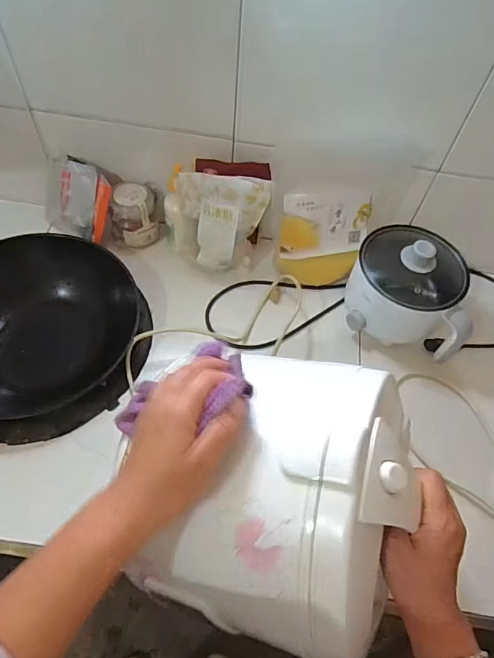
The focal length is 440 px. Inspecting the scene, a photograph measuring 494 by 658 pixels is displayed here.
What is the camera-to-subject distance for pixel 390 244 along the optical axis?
0.78 metres

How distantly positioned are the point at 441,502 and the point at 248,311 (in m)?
0.47

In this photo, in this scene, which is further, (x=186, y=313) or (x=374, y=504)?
(x=186, y=313)

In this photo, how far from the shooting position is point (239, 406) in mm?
346

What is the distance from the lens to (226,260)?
2.553 ft

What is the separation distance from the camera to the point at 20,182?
84.9 cm

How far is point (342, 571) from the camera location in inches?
12.17

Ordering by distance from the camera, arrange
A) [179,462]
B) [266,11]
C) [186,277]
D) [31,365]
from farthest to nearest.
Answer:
[186,277], [31,365], [266,11], [179,462]

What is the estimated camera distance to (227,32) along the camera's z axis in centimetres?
60.3

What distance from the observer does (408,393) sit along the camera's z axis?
0.77m

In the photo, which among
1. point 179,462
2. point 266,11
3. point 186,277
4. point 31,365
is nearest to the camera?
point 179,462

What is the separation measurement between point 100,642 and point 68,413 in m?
0.86

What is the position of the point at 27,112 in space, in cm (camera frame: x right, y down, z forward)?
(-35.4, -35.0, 71.6)

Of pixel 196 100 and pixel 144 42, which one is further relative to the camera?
pixel 196 100

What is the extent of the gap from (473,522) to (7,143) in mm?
975

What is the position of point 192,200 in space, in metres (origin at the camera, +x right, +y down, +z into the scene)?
(-0.087, -0.206, 0.711)

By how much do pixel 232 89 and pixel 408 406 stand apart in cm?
57.6

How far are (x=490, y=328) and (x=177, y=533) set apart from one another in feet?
2.21

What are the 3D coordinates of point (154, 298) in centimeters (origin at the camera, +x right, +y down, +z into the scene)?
(-16.5, -5.4, 79.4)

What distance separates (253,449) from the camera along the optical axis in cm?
35.8

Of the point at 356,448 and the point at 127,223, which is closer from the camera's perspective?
the point at 356,448

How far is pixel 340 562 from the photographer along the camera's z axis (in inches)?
12.19

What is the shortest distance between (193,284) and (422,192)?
0.43 m
